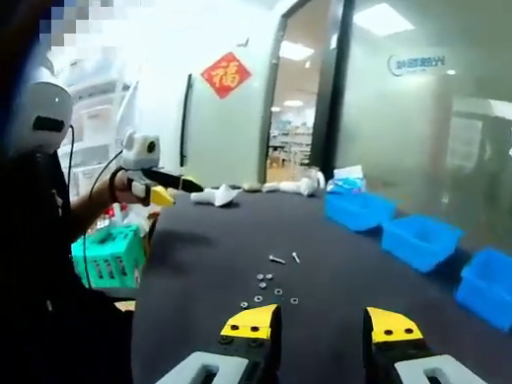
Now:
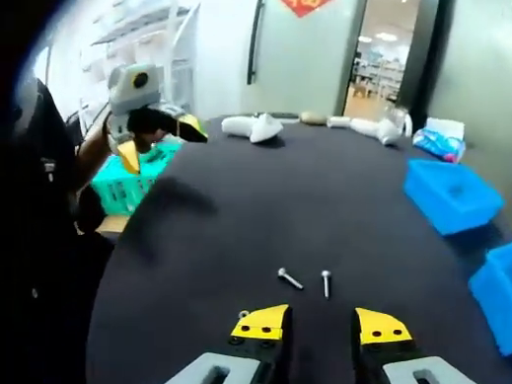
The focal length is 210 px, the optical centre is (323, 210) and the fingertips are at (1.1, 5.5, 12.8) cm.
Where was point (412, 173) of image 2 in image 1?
[328, 202]
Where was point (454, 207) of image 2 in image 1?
[363, 214]
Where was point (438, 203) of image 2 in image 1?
[351, 215]
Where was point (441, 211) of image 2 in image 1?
[351, 217]
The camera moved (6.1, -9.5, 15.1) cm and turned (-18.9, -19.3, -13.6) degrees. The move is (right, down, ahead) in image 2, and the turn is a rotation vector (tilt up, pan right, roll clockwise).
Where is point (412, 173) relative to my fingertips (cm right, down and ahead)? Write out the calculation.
Match in image 1: (328, 202)
Lens distortion: too large to triangulate
Estimated depth ≈ 29.1 cm
Right of the camera ≈ 13.4 cm
Down from the camera ≈ -5.5 cm
Offset = (right, down, depth) − fingertips = (13.4, -5.5, 29.1) − (1.1, 5.5, 12.8) = (12.3, -11.0, 16.3) cm
Is that point where the fingertips would close? no
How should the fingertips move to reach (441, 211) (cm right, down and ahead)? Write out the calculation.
Match in image 1: (351, 217)
Lens distortion: significant, but it mostly cancels in the depth
With the camera's turn undone = (351, 217) rotated by (18.9, 19.3, 13.6) degrees = (439, 160)
Shift in y = 160 − 211 = -51 px
Pixels from centre = 160 − 210 = -50 px
Depth = (focal length × move down − pixels from centre × move ahead) / shift = (210 × (-9.5) − (-50) × 15.1) / (-51) = (-1995 − (-755)) / (-51) = -1240 / (-51) = 24.3 cm
Right of the camera ≈ 15.4 cm
Down from the camera ≈ 0.2 cm
Offset = (right, down, depth) − fingertips = (15.4, 0.2, 24.3) − (1.1, 5.5, 12.8) = (14.3, -5.3, 11.5) cm
Is that point where the fingertips would close? no
